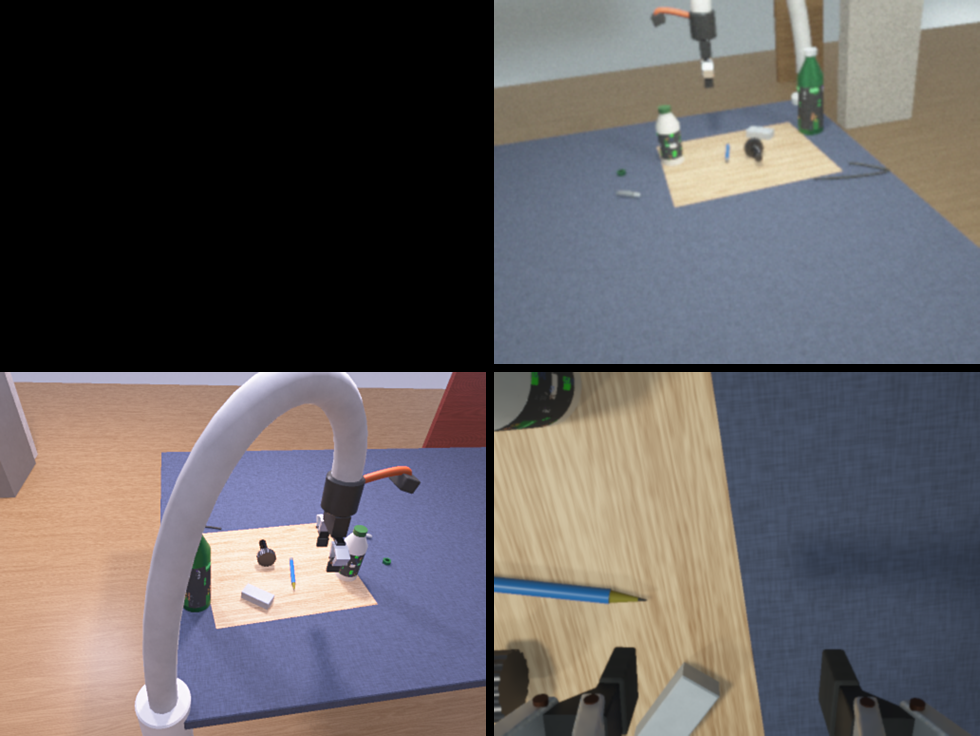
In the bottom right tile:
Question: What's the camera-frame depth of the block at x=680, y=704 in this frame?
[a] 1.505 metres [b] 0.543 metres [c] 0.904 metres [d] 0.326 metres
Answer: d

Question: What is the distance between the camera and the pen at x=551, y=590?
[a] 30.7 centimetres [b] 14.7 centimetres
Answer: a

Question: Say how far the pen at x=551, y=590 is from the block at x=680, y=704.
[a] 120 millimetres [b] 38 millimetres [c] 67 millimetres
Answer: a

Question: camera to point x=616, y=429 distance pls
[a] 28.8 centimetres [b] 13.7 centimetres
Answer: a

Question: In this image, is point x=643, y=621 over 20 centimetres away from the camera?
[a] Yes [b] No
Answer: a

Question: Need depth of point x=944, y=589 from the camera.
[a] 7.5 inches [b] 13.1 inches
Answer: b

